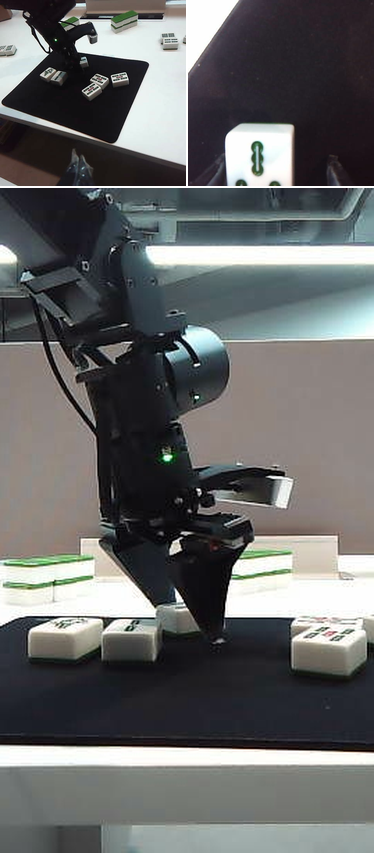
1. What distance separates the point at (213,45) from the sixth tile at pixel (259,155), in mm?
67
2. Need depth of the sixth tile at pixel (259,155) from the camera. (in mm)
87
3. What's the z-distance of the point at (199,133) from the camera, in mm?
113
